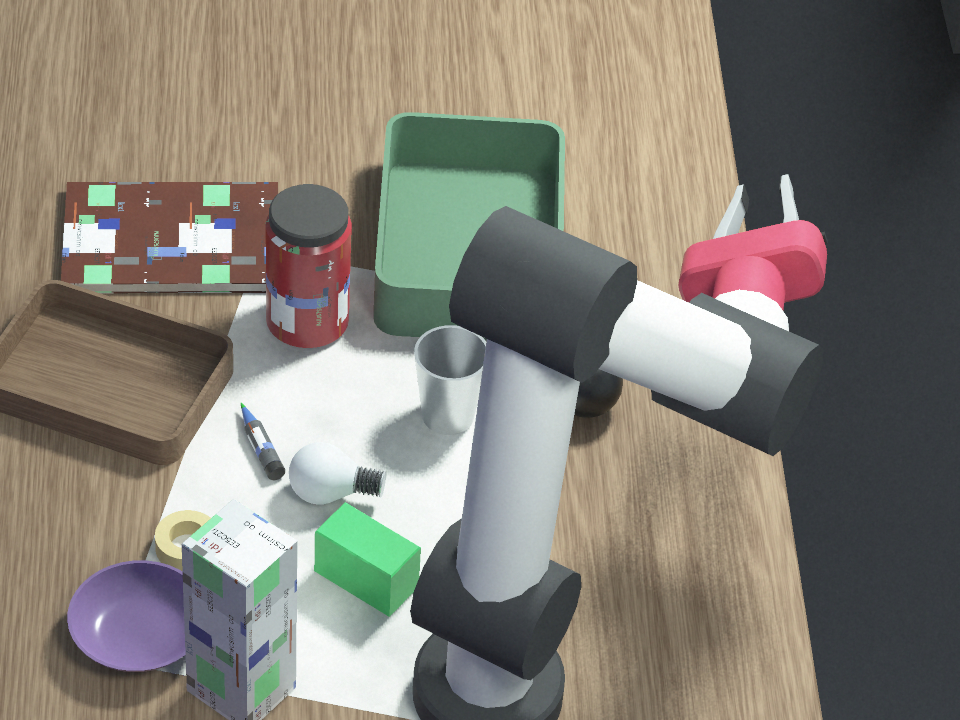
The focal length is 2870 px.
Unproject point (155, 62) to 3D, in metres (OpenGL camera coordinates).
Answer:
(-0.342, 0.314, -3.029)

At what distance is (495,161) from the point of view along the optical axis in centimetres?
293.4

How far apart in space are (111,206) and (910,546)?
4.715ft

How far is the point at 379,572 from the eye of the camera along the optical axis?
2502 millimetres

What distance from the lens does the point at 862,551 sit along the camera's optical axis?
12.634ft

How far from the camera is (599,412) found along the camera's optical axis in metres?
2.685

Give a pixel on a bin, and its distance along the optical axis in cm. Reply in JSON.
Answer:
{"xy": [451, 202], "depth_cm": 290.1}

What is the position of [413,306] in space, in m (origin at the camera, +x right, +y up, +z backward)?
(-0.063, 0.051, -2.743)

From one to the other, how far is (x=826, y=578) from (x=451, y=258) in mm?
1154

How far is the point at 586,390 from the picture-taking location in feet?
8.747

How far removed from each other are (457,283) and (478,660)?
39.6 centimetres

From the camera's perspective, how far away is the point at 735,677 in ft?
8.241

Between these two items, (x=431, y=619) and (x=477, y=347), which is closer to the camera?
(x=431, y=619)

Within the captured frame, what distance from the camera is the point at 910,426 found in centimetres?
401.2

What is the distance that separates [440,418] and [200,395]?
22.3 cm

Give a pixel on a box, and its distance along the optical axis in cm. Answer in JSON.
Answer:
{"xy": [240, 613], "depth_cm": 233.0}

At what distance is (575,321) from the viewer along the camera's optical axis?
2105 mm

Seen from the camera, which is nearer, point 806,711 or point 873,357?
point 806,711
